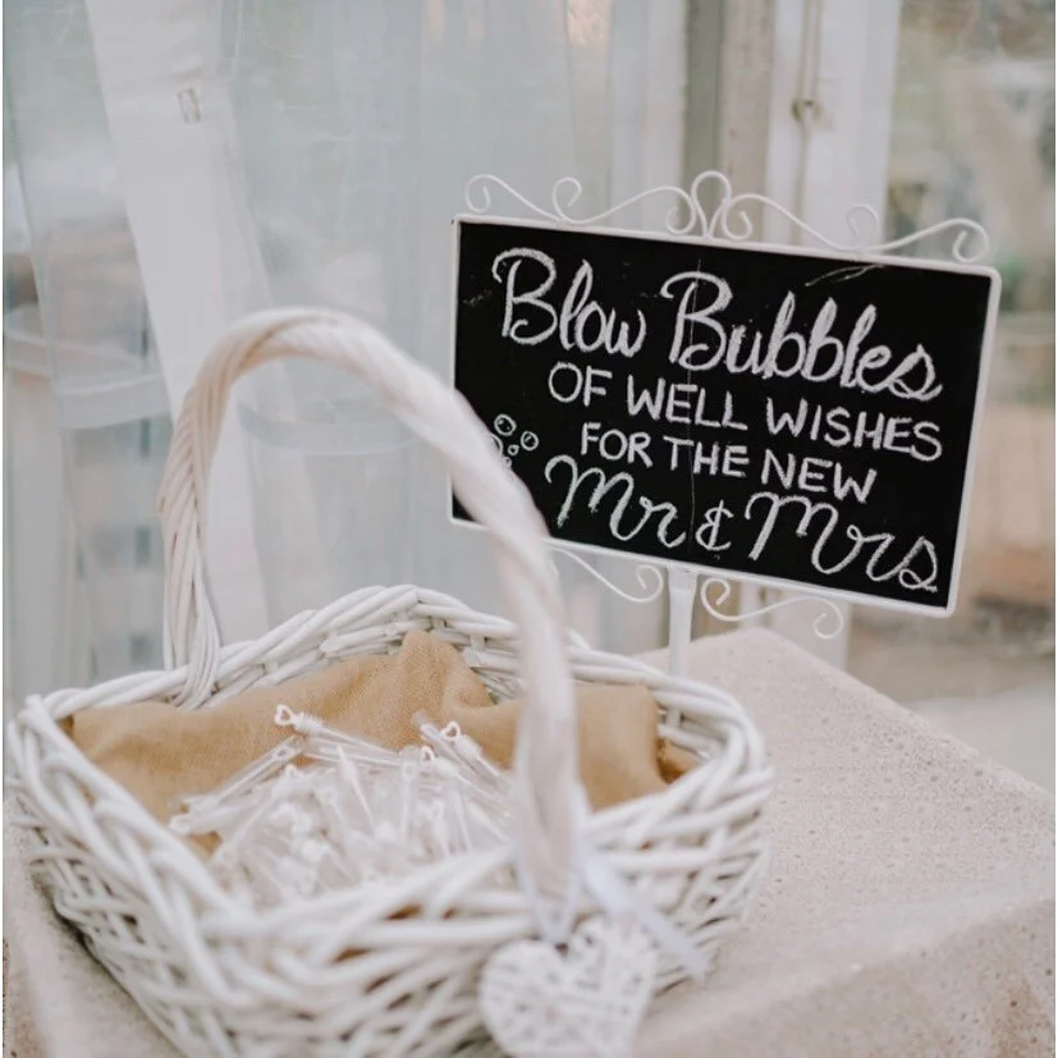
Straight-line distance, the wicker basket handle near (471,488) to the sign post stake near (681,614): 30.3 cm.
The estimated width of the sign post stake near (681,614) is 1.3 cm.
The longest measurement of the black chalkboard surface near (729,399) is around 26.2 cm.
